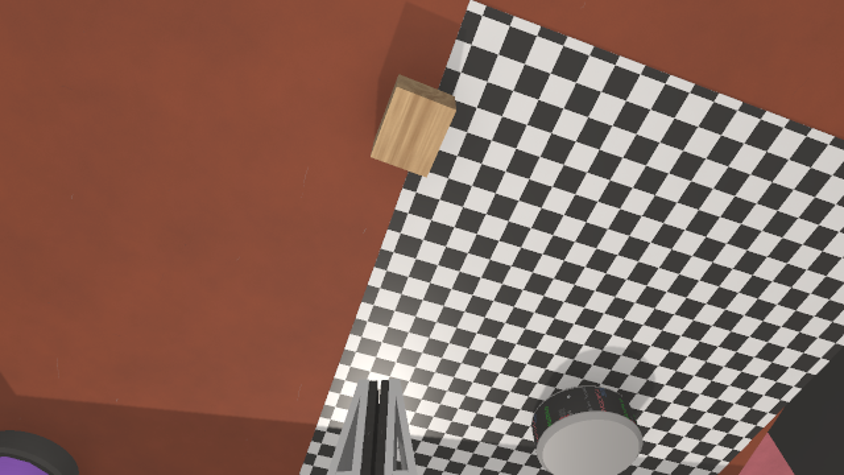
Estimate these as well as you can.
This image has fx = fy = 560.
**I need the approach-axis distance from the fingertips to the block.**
19.9 cm

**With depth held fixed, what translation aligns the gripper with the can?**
14.3 cm right / 23.9 cm down

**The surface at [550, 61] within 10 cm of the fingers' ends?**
no

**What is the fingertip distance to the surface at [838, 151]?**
35.2 cm

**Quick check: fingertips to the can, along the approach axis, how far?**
19.0 cm

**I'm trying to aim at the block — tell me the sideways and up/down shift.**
0.9 cm right / 0.8 cm up

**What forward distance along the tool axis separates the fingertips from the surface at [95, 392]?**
23.5 cm

